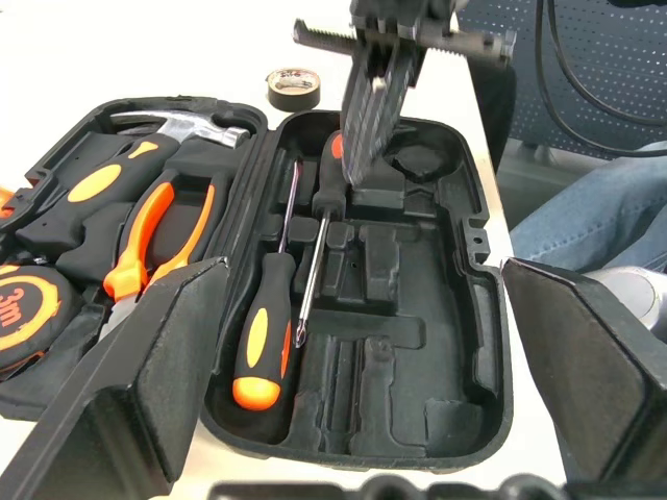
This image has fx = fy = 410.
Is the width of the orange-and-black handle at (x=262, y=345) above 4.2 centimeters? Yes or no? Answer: no
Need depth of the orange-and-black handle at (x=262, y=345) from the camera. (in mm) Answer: about 194 millimeters
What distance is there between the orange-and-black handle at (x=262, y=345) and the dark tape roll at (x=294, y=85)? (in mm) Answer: about 267 millimeters
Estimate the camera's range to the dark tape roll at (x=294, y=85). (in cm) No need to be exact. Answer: about 38 centimeters
